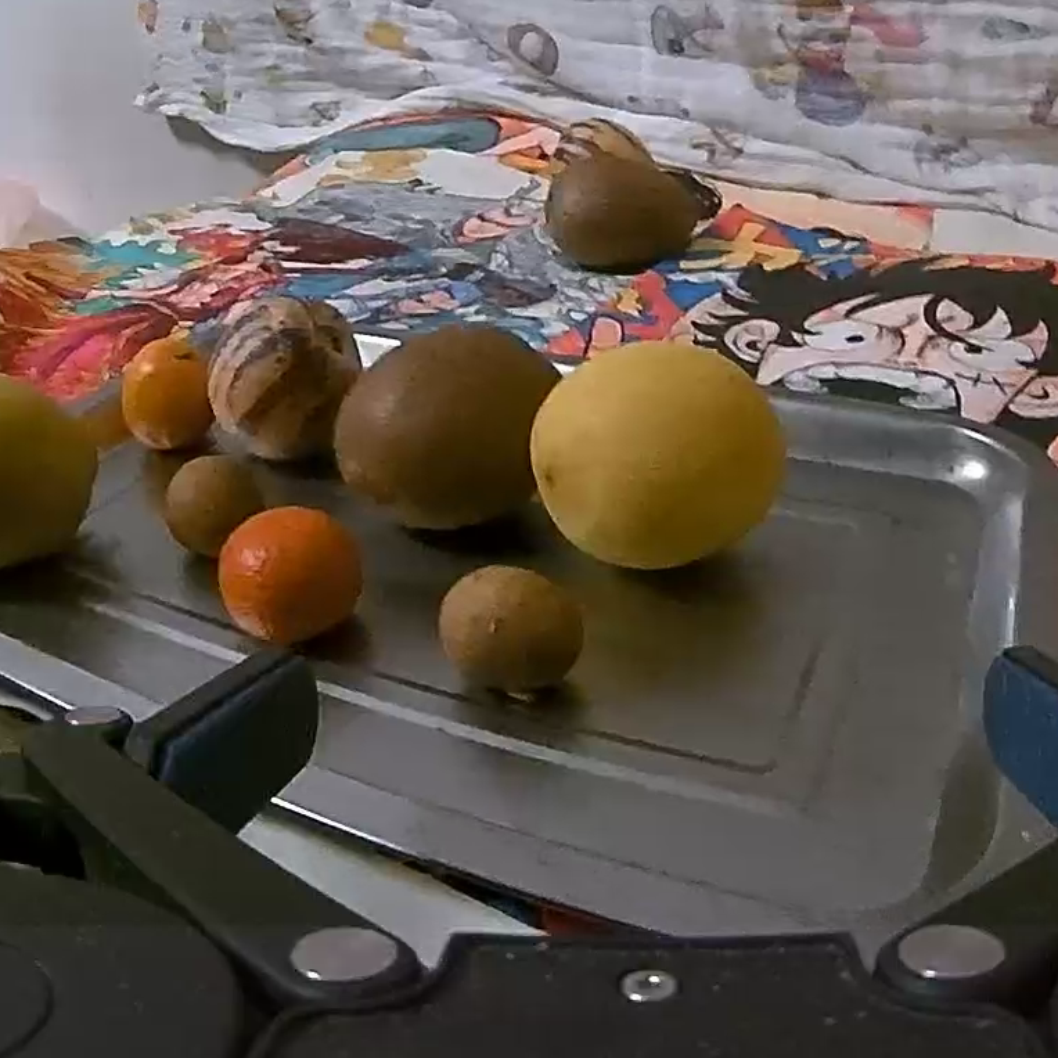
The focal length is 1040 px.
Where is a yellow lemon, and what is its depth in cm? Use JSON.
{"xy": [657, 457], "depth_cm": 23.2}
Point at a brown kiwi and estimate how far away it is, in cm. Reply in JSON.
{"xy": [446, 423], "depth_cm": 25.4}
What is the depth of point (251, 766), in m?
0.105
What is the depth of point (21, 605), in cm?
23.3
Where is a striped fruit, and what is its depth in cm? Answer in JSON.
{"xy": [283, 377], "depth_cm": 28.4}
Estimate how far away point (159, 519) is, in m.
0.275
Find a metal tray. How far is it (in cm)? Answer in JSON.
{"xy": [776, 698], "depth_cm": 21.3}
